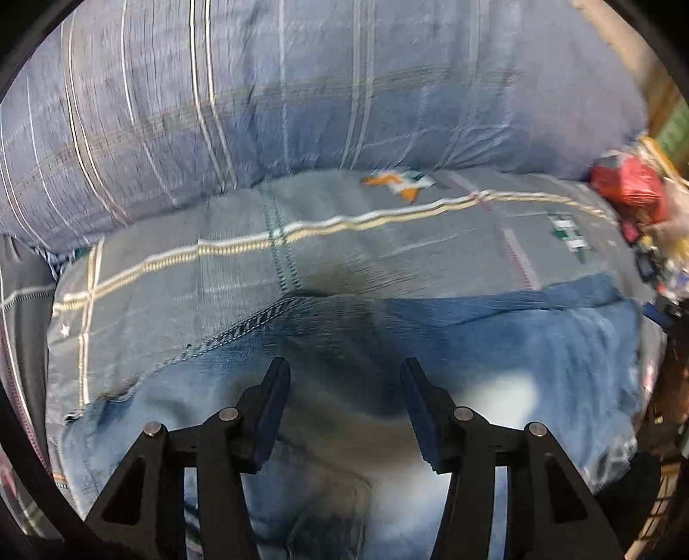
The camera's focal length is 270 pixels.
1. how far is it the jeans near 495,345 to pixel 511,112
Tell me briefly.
Roughly 0.362 m in a straight line.
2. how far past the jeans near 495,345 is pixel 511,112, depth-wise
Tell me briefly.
0.094 m farther.
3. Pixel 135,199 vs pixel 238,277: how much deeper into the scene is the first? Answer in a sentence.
The gap is 0.033 m.
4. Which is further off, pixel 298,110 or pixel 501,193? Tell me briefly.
Farther: pixel 501,193
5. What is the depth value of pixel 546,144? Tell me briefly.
About 0.330 m.
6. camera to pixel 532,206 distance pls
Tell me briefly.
Around 0.293 m.
